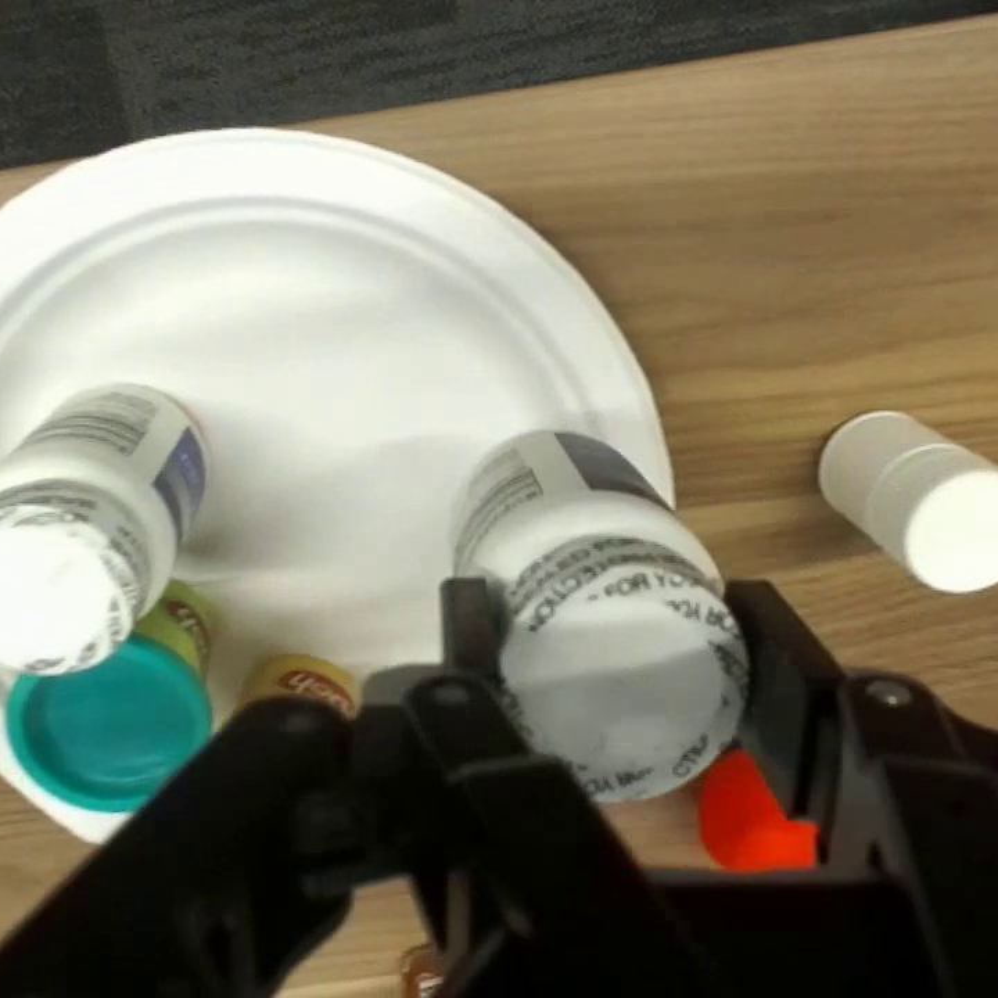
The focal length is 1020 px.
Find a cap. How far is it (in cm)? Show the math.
Location: (923, 494)
Endpoints: (893, 556), (959, 445)
Span in pixels = √((959 - 893)² + (556 - 445)²) = 129 px
Physical span ≈ 3.2 cm
Distance = focal length × physical span / span in pixels = 1020 × 3.2 / 129 = 25.3 cm
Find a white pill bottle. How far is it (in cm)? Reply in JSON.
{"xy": [621, 635], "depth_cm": 15.5}
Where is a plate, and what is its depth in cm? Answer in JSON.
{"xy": [264, 272], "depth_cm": 26.5}
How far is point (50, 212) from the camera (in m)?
0.244
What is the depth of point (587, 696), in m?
0.157
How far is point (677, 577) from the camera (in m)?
0.155
